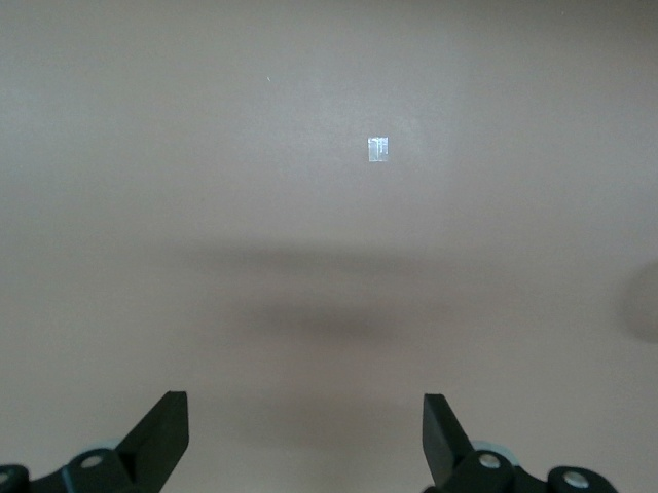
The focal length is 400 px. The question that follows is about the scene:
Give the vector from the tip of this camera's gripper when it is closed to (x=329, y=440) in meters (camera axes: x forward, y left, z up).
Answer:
(0.416, -0.006, -0.215)

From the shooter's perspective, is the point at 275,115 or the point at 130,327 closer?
the point at 275,115

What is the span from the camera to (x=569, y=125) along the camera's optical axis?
1.608 ft

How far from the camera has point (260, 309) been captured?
21.44 inches

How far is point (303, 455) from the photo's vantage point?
1.921ft

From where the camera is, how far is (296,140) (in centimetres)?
50.1

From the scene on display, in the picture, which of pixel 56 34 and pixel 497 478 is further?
pixel 56 34

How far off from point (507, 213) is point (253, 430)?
1.533 ft

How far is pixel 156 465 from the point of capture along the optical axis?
124 mm

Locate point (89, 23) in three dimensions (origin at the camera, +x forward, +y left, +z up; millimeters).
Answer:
(480, 294, 277)

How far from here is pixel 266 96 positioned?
491mm

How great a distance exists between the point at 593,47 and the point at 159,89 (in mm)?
530

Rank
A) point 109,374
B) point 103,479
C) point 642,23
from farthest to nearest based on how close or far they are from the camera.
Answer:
1. point 109,374
2. point 642,23
3. point 103,479

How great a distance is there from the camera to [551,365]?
0.550m

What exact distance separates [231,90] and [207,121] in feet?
0.161

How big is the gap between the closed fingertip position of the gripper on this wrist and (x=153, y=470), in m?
0.062

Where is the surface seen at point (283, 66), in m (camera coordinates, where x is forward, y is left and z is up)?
(0.484, 0.060, 0.226)

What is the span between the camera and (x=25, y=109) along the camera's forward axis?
50.1 cm

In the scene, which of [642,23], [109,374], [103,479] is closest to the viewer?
[103,479]

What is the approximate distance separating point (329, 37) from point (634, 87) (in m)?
0.375

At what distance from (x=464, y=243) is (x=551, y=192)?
12.7 cm

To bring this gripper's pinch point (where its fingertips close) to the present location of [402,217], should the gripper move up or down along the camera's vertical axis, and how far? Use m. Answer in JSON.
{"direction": "up", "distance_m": 0.106}

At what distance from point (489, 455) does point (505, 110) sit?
1.565 ft

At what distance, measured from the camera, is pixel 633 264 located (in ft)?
1.710

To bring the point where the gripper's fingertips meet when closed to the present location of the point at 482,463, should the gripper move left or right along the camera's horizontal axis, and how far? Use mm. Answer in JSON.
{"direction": "right", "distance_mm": 50}

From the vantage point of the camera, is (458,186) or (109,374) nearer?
(458,186)

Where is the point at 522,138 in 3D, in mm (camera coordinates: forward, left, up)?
(494, -238, 141)
